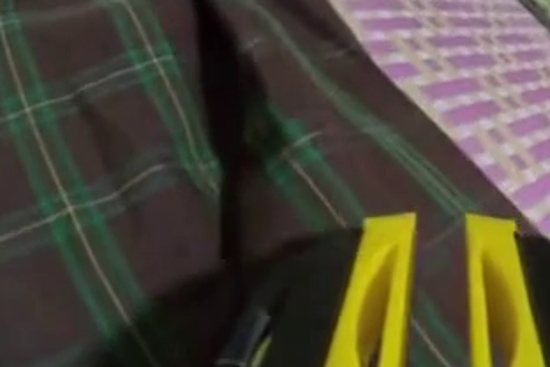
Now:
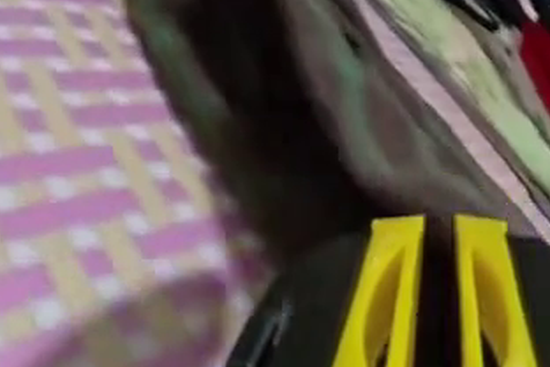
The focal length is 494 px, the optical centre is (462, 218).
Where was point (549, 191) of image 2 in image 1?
out of view
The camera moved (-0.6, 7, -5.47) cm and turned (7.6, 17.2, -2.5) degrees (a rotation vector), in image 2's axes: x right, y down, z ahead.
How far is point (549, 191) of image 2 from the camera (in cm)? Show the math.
In image 1: out of view, so can't triangulate
Depth ~ 69.3 cm
